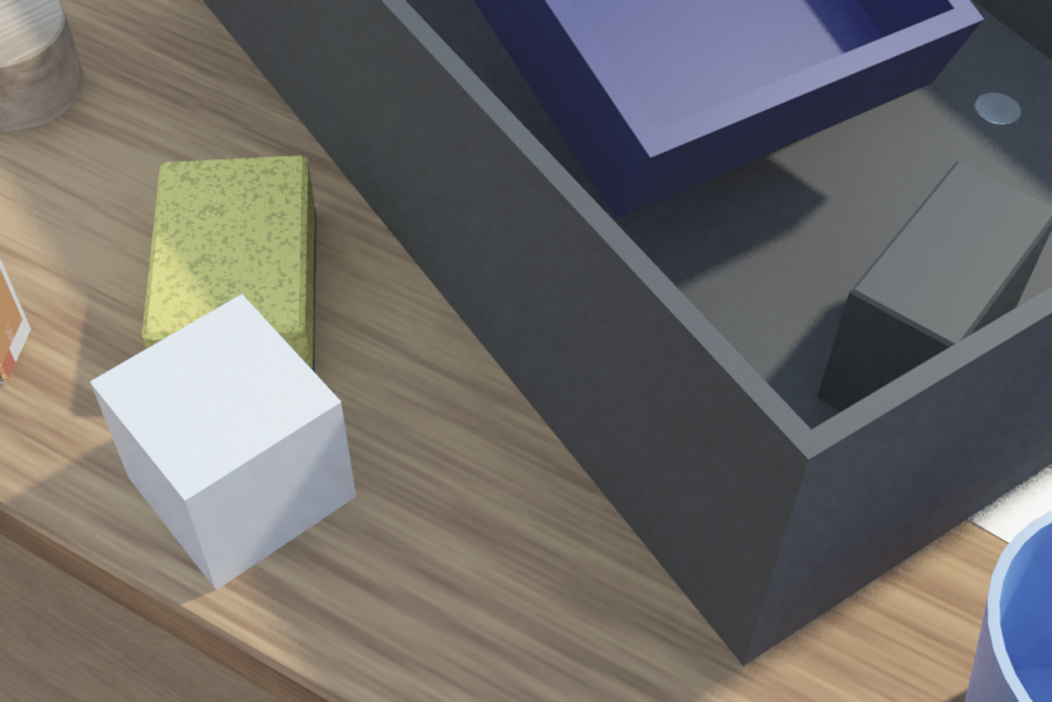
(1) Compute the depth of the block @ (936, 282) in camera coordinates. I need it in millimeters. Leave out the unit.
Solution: 456
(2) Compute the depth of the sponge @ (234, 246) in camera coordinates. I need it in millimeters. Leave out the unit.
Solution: 504
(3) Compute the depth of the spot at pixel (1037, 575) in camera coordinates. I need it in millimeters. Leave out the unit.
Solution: 403
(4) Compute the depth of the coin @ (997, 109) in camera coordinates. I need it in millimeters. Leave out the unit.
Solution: 593
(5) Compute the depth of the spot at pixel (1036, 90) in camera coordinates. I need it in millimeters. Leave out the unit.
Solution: 604
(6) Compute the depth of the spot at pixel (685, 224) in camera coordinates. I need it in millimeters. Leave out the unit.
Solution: 554
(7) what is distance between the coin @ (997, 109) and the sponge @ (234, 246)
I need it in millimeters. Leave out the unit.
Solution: 324
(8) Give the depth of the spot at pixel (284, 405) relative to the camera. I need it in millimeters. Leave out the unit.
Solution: 434
